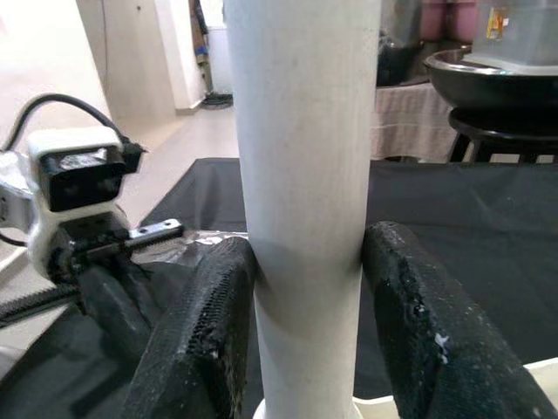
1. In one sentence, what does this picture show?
It shows a gripper's two black fingers around an upright white cylinder, with another robotic gripper to the left in an indoor room.
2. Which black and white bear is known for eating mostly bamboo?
The giant panda
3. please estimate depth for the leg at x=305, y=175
approximately 0.078 m
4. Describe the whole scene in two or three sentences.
Two black gripper fingers are on either side of a tall white cylinder in the foreground, above a black covering. On the left is another robotic gripper with a white and black body and a cable. Behind them is a room with a pale floor, and a dark bowl or pan sits on a black stool at the right.
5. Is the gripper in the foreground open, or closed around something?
Closed around a white cylinder
